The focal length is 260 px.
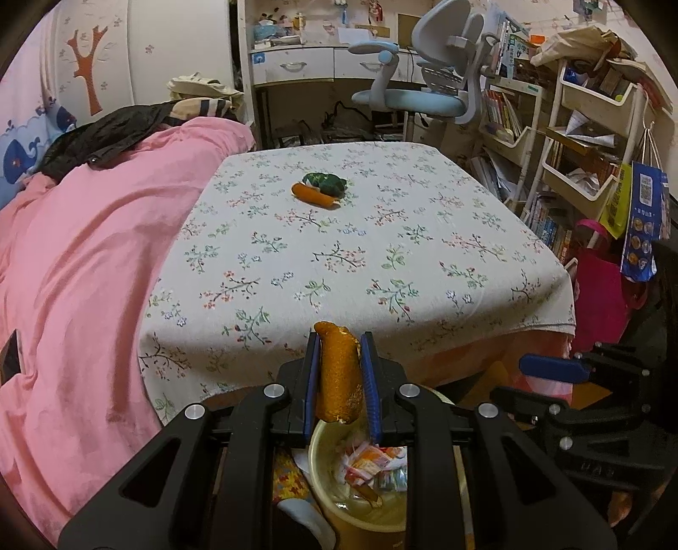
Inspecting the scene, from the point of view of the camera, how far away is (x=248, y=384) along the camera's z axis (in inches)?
9.49

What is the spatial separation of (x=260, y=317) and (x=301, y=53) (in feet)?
4.492

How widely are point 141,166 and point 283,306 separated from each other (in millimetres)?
503

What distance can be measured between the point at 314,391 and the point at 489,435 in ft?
0.190

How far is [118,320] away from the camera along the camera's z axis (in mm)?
182

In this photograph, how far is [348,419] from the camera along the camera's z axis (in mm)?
96

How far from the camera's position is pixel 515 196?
0.833 m

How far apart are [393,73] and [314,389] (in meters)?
0.895

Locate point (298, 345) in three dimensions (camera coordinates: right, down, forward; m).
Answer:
(-0.032, 0.060, 0.212)

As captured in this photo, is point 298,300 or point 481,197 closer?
point 298,300

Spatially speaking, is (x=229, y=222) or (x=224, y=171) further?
(x=224, y=171)

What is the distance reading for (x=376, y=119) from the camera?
166.8 centimetres

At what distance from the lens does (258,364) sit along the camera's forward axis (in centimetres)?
21.9

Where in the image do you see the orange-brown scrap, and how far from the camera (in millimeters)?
(339,376), 105 millimeters

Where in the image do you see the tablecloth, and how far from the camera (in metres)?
(382, 254), 0.273 metres

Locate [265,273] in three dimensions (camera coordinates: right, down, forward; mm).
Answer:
(-71, -2, 252)

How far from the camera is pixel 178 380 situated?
8.27 inches

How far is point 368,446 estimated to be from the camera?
41.1 centimetres

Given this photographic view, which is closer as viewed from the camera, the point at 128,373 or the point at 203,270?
the point at 128,373
